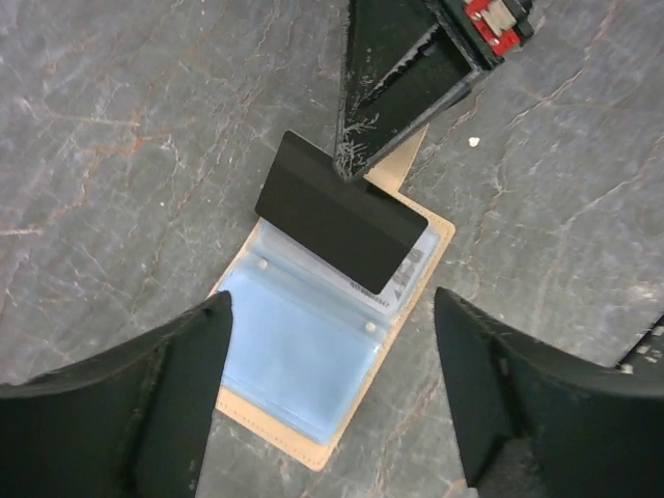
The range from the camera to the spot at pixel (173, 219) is 0.248 m.
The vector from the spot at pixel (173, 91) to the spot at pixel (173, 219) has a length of 0.087 m.
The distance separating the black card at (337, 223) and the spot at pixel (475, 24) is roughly 0.110 m.
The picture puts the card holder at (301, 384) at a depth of 0.223 m.
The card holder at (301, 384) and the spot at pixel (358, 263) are 0.074 m apart.
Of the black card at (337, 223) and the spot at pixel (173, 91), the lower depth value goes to the black card at (337, 223).
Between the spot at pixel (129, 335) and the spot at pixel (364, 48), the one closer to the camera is the spot at pixel (364, 48).
